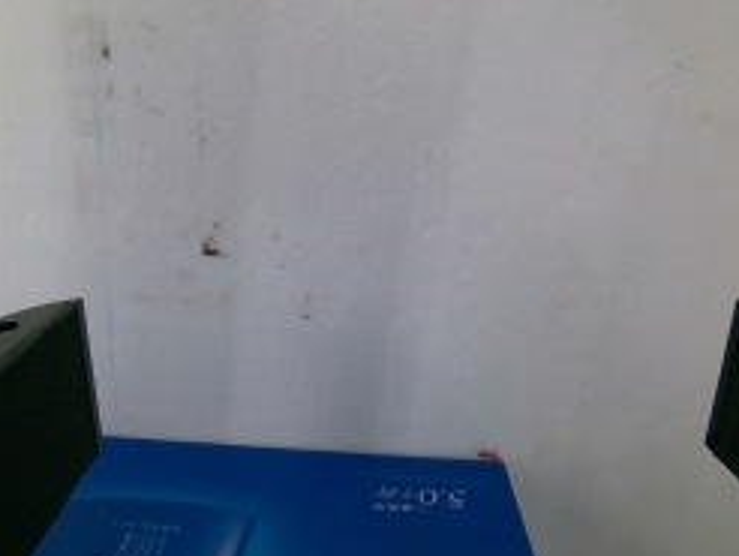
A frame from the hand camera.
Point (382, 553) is 6.5 cm above the table.
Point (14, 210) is 0.0 cm above the table.
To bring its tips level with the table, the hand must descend 13.2 cm.
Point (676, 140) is 0.0 cm above the table.
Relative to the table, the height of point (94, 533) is 6.8 cm.
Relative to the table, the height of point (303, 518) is 5.0 cm.
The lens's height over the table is 23.8 cm.
